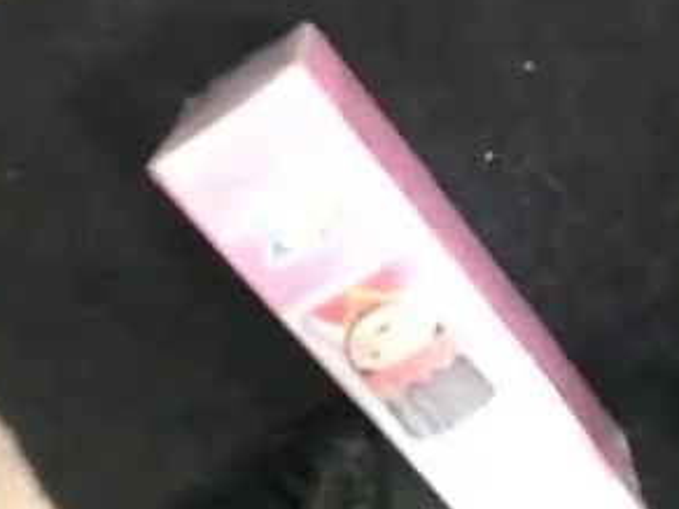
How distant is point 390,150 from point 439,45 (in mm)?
12

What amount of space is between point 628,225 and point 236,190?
43mm

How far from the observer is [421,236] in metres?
0.101

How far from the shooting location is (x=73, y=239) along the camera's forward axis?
0.390 feet

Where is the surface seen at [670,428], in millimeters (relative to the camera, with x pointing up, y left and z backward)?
(-21, -40, -125)

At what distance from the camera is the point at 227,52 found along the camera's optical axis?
0.358ft

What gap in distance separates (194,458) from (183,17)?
0.053 metres

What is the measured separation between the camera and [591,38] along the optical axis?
105mm

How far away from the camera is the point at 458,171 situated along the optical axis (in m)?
0.112

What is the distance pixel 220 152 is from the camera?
99 millimetres

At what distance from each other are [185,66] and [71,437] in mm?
47

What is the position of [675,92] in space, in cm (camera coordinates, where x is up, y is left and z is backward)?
(1.7, -3.5, -10.8)

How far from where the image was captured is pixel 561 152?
0.110 m

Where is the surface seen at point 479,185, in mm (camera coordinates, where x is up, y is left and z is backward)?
(7, -15, -113)

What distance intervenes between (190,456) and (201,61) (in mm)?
48

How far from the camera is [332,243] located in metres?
0.102

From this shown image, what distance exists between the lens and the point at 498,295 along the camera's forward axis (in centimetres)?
10.9
